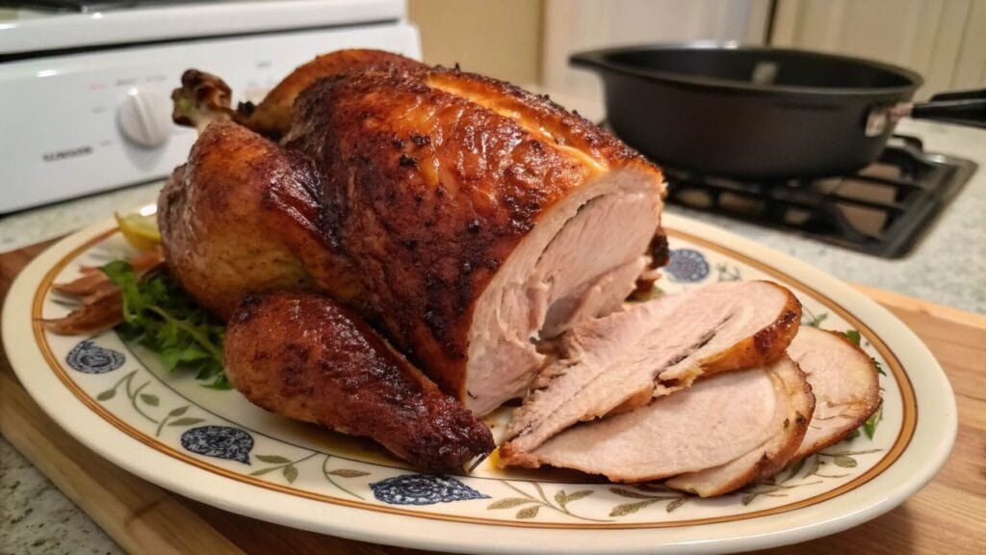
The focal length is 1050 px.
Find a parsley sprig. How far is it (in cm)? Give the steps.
Location: (169, 323)
Edges: (108, 264), (230, 386)
Apparent size = √((230 − 108)² + (386 − 264)²) = 173 px
Real size ≈ 8.5 cm
Depth = focal length × real size / apparent size = 1050 × 8.5 / 173 = 51.6 cm
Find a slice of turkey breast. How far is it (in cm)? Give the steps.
Location: (652, 356)
Edges: (506, 430), (791, 296)
Apparent size = √((791 − 506)² + (430 − 296)²) = 315 px
Real size ≈ 14.0 cm
Depth = focal length × real size / apparent size = 1050 × 14.0 / 315 = 46.7 cm
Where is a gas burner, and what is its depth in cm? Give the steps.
Location: (840, 200)
Edges: (671, 200), (968, 180)
Apparent size = √((968 − 671)² + (200 − 180)²) = 298 px
Real size ≈ 21.0 cm
Depth = focal length × real size / apparent size = 1050 × 21.0 / 298 = 74.0 cm
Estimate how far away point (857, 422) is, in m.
0.44
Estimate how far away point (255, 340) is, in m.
0.45
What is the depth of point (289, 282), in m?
0.48
